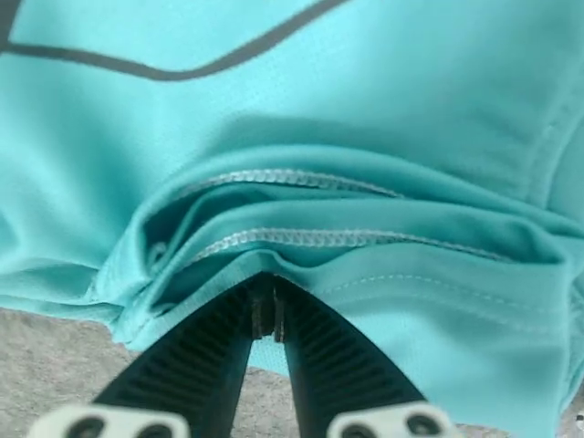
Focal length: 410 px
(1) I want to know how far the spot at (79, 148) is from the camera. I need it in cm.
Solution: approx. 10.1 cm
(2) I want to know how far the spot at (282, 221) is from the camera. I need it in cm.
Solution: approx. 10.9 cm
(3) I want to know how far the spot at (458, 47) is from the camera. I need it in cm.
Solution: approx. 8.6 cm
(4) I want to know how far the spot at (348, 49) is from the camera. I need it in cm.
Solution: approx. 8.6 cm
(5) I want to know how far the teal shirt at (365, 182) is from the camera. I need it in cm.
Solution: approx. 10.4 cm
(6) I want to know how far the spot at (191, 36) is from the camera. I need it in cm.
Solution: approx. 8.5 cm
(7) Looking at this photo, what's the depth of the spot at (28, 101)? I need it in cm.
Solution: approx. 9.3 cm
